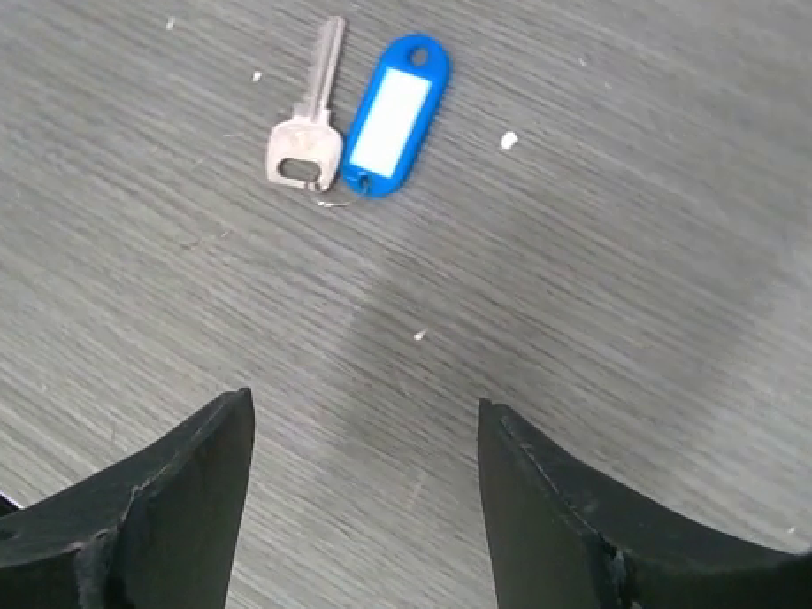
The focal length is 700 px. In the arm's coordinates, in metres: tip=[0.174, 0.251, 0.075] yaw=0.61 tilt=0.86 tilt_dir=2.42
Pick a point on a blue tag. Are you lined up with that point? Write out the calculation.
Blue tag: pixel (397, 112)
Spot straight below the gripper: (421, 384)
Gap right in the picture: about -0.006 m
Gap up in the picture: about 0.080 m
Picture right, in the arm's axes = (cos(yaw), sin(yaw)) = (cos(0.61), sin(0.61)) = (0.820, 0.573)
Picture up, in the arm's axes = (-sin(yaw), cos(yaw)) = (-0.573, 0.820)
Move = gap right * picture right + gap up * picture up = -0.006 * (0.820, 0.573) + 0.080 * (-0.573, 0.820) = (-0.051, 0.062) m
Target = tip + move = (0.174, 0.251) + (-0.051, 0.062) = (0.123, 0.313) m
Length of the move = sqrt((-0.051)^2 + 0.062^2) = 0.080 m
Lined up (within 0.02 m)? 0.080 >= 0.02, so no
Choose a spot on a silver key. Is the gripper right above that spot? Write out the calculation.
Silver key: pixel (306, 138)
Spot straight below the gripper: (421, 384)
Gap right in the picture: about -0.035 m
Gap up in the picture: about 0.074 m
Picture right, in the arm's axes = (cos(yaw), sin(yaw)) = (cos(0.61), sin(0.61)) = (0.820, 0.573)
Picture up, in the arm's axes = (-sin(yaw), cos(yaw)) = (-0.573, 0.820)
Move = gap right * picture right + gap up * picture up = -0.035 * (0.820, 0.573) + 0.074 * (-0.573, 0.820) = (-0.071, 0.041) m
Target = tip + move = (0.174, 0.251) + (-0.071, 0.041) = (0.103, 0.292) m
Length of the move = sqrt((-0.071)^2 + 0.041^2) = 0.082 m
Lined up (within 0.02 m)? 0.082 >= 0.02, so no
